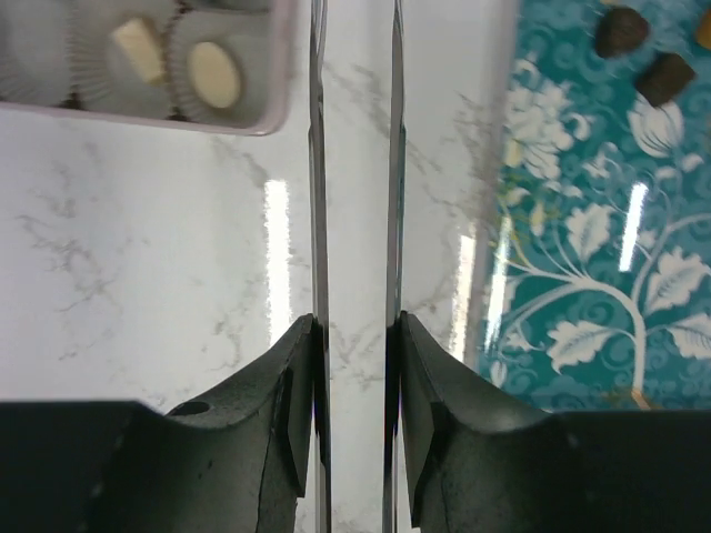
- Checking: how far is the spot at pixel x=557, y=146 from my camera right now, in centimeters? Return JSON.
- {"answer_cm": 30.5}
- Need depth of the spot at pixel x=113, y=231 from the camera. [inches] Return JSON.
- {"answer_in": 12.4}
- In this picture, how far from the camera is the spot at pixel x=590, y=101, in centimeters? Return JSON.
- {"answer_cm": 29.8}
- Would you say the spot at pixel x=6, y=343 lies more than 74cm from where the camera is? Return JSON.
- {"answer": false}
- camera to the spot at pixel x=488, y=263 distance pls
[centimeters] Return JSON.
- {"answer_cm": 33.0}
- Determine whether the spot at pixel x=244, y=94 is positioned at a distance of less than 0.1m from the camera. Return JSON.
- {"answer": false}
